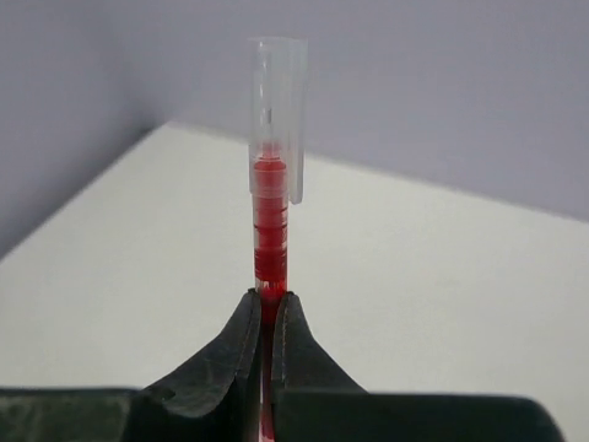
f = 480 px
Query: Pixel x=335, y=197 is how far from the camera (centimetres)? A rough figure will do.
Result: 65 centimetres.
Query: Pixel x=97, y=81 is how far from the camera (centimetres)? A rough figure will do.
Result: 78 centimetres.
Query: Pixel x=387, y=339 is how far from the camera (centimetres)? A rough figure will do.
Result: 48 centimetres.
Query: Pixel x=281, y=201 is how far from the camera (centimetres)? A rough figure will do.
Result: 13 centimetres.
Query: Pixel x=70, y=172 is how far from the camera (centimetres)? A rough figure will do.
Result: 78 centimetres.
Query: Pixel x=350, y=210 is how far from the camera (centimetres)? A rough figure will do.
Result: 63 centimetres.
